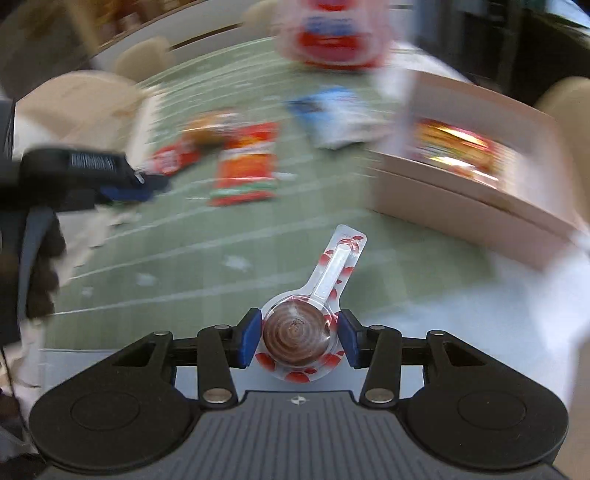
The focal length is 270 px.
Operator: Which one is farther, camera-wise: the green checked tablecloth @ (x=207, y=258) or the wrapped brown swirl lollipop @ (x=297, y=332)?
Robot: The green checked tablecloth.
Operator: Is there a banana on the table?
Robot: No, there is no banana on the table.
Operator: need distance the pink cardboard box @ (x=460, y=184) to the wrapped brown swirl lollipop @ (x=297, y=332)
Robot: About 15.3 cm.
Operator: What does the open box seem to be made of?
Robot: The open box seems to be made of cardboard.
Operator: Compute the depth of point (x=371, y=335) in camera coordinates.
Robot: About 9.7 cm.
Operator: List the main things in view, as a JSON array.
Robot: ["black gripper with blue fingertips", "wrapped lollipop", "green tablecloth", "open pale pink box", "red snack packet", "blue and white packet", "clear and red package", "second black robot gripper", "chairs"]
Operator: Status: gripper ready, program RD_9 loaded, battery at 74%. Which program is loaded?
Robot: The loaded program is RD_9.
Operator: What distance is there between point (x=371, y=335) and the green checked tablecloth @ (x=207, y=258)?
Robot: About 18.9 cm.
